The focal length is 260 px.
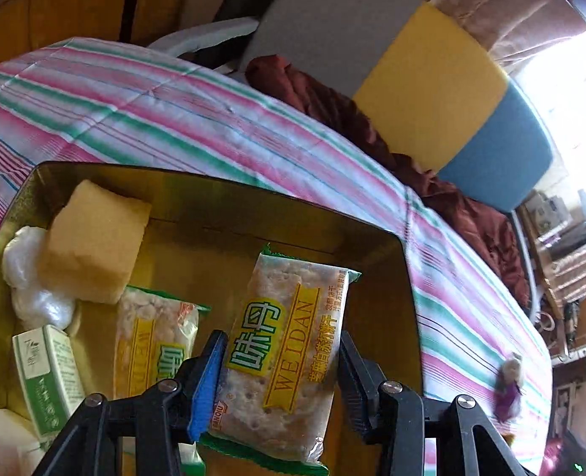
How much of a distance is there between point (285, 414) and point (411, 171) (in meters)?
0.379

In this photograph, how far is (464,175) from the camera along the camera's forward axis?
75.6 centimetres

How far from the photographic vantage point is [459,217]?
0.361 metres

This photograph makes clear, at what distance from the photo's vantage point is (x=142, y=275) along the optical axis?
0.151 metres

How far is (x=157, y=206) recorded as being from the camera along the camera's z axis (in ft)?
0.532

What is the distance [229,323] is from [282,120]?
246mm

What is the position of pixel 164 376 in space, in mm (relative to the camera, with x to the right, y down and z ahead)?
(-66, 70, 107)

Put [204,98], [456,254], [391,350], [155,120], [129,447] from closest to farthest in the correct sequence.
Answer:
[129,447] < [391,350] < [155,120] < [204,98] < [456,254]

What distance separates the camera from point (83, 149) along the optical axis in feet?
0.576

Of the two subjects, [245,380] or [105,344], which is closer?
[245,380]

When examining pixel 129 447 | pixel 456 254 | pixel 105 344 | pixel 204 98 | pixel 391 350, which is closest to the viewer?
pixel 129 447

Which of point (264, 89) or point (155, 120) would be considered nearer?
point (155, 120)

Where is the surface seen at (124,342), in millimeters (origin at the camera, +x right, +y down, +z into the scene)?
(-90, 54, 109)

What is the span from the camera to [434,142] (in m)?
0.725

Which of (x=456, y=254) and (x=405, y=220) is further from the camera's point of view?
(x=456, y=254)

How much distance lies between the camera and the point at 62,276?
9.6 cm

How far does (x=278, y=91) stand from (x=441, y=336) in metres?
0.389

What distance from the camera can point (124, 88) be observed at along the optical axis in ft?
0.765

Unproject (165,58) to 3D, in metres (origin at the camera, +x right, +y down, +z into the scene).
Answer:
(-0.187, -0.286, 0.293)

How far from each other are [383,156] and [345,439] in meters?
0.372

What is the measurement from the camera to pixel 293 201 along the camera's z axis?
0.540ft

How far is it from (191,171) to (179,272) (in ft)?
0.313

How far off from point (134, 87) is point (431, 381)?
47.3cm
